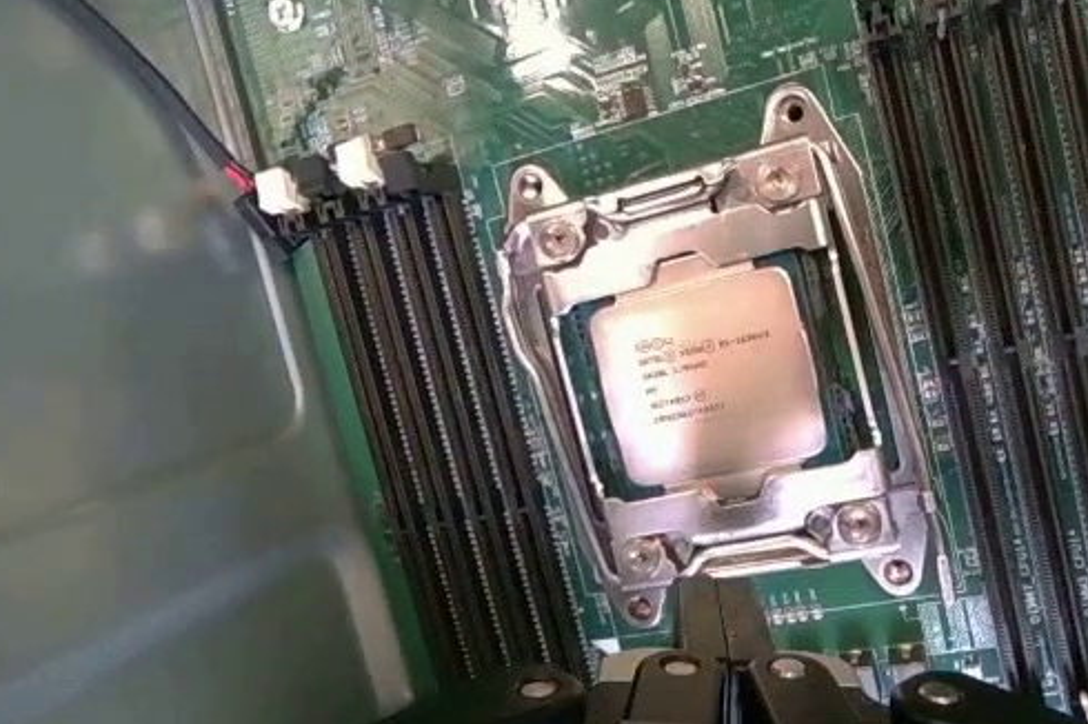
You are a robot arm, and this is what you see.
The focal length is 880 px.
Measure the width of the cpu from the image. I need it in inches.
About 1.7in.

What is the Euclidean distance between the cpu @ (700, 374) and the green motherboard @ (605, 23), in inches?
Straight line: 2.9in.

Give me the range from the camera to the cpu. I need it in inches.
7.0in or so.

